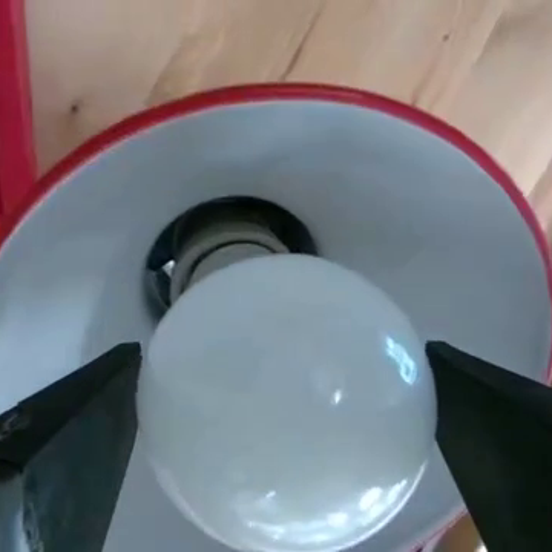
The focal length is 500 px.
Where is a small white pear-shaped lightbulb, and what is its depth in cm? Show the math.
Pixel: (278, 390)
Opposite edges: (137, 402), (436, 402)
Apparent span = 436 − 137 = 299 px
Actual span ≈ 5.6 cm
Depth = focal length × actual span / apparent span = 500 × 5.6 / 299 = 9.4 cm
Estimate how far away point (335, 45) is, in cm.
22.2
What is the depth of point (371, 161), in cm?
11.5
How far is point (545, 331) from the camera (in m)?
0.127
